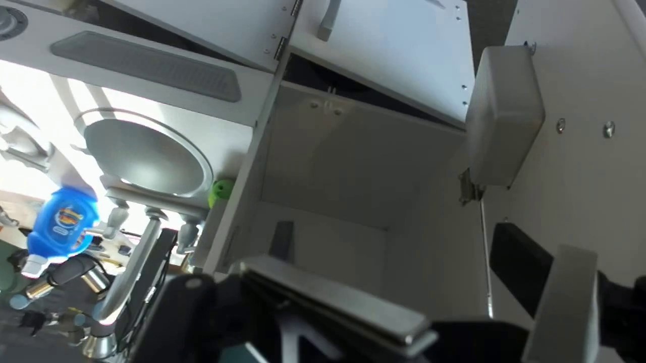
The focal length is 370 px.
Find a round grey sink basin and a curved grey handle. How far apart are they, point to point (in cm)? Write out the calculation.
Round grey sink basin: pixel (149, 157), depth ~ 45.1 cm
Curved grey handle: pixel (326, 26), depth ~ 41.7 cm
Difference in the image plane ~ 26.0 cm
Depth difference = 45.1 - 41.7 = 3.4 cm
Distance = sqrt(difference in the image plane**2 + depth difference**2) = sqrt(26.0**2 + 3.4**2) = 26.2 cm
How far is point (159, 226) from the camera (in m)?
0.540
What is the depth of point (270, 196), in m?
0.638
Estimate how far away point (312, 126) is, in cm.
48.2
